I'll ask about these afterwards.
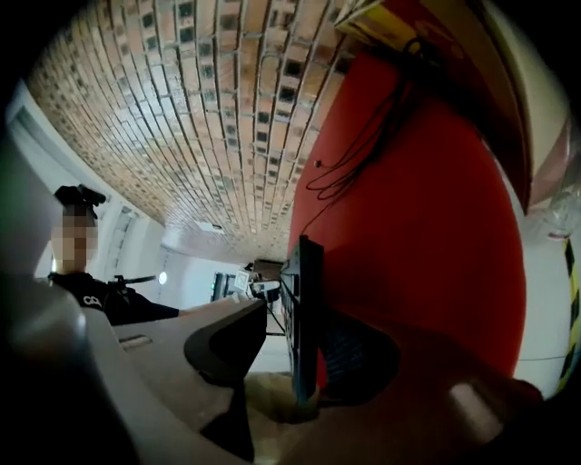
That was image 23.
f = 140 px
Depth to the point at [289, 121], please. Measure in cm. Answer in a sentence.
The point at [289, 121] sits about 37.7 centimeters away.

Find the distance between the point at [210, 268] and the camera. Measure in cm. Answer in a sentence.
I'd estimate 475.2 centimeters.

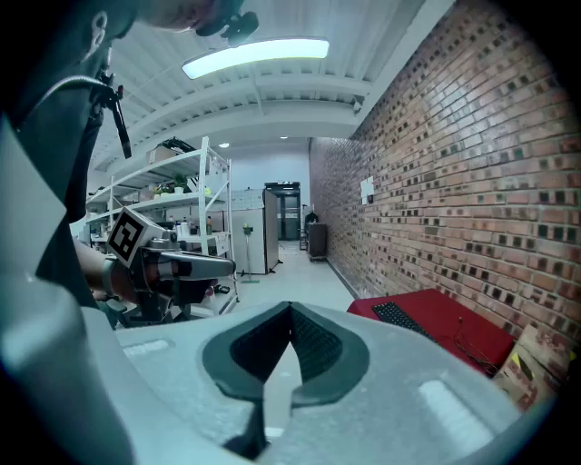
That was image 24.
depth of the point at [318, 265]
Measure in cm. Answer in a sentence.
I'd estimate 341.4 centimeters.

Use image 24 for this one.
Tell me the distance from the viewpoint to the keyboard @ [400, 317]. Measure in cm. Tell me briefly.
Close to 43.6 centimeters.

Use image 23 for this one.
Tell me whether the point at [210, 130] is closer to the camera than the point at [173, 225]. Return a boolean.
True

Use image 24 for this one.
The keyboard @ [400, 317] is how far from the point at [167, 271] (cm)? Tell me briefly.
Roughly 76.0 centimeters.

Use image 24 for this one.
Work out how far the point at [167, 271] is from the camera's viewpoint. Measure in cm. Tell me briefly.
Maybe 15.3 centimeters.

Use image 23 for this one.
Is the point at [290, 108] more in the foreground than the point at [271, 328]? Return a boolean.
True

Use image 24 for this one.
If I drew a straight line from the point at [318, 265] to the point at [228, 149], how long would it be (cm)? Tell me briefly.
roughly 579.1 centimeters

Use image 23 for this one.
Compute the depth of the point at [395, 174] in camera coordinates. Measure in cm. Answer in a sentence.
I'd estimate 9.7 centimeters.

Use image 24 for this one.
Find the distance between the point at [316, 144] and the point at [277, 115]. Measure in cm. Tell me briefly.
Close to 324.2 centimeters.

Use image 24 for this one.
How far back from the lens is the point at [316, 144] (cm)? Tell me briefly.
Estimated at 425.7 centimeters.

